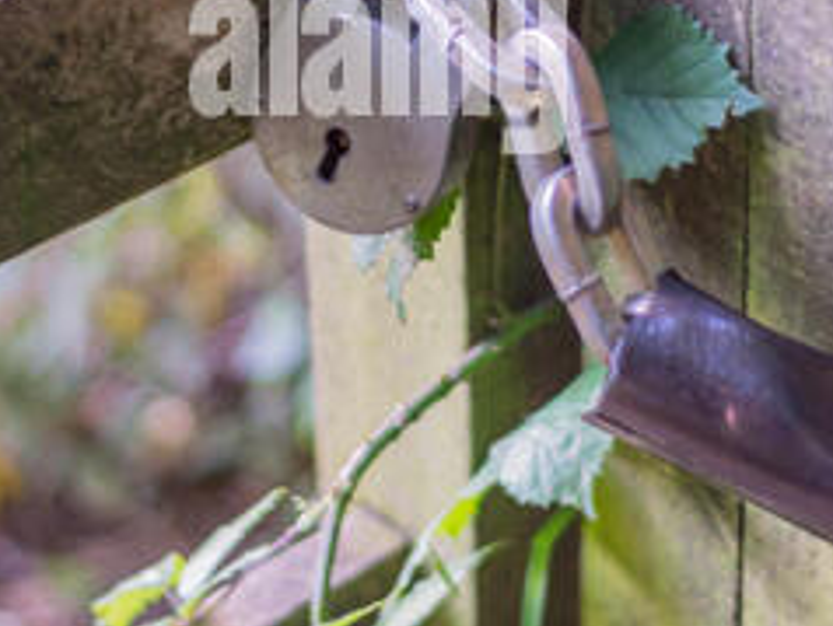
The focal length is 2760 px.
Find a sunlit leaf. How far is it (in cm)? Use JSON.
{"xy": [666, 89], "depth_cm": 77.1}
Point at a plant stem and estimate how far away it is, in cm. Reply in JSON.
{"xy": [334, 550], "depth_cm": 84.2}
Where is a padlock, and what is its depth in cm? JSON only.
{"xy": [369, 138], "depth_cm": 77.4}
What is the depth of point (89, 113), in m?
0.76
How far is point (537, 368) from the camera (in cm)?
89.1
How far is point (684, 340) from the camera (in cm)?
73.1
